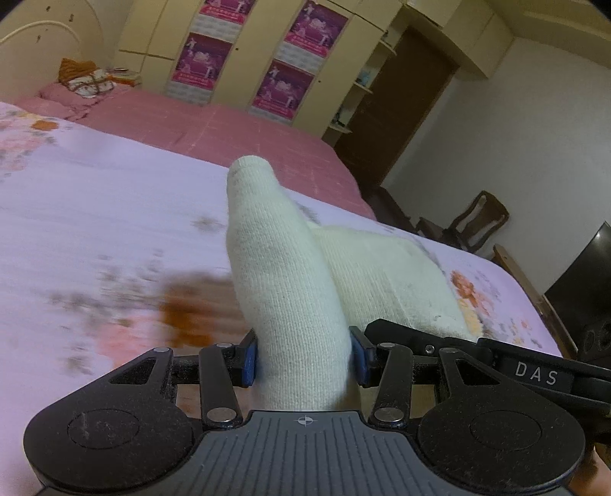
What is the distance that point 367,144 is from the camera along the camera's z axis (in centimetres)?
307.0

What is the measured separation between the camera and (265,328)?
12.0 cm

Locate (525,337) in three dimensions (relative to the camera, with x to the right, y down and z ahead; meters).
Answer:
(0.608, 0.203, 0.602)

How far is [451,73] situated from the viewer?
2.498 m

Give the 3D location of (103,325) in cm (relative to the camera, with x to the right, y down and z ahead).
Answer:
(-17.9, 5.4, 20.3)

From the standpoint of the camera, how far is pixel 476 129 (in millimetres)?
2341

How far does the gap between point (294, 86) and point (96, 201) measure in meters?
2.316

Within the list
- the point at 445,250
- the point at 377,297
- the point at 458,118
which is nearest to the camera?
the point at 377,297

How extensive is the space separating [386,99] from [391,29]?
83.8cm

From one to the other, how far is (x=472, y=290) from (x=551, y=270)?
65.31 inches

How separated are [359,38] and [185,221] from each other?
2467mm

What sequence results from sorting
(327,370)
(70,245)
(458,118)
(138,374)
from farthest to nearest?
(458,118), (70,245), (327,370), (138,374)

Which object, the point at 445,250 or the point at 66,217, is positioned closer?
the point at 66,217

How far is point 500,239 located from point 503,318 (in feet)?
5.946

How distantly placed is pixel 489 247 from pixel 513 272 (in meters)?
0.519

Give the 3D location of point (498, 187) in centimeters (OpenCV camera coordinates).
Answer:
(172.1, -68.8, 206.9)

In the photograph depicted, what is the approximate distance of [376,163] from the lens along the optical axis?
10.695ft

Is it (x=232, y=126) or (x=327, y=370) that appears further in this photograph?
(x=232, y=126)

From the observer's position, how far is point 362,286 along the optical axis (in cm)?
17.1

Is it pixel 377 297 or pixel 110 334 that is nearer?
pixel 377 297

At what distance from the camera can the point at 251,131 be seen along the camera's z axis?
149.5 cm

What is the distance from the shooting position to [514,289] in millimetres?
811

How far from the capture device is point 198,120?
4.382ft
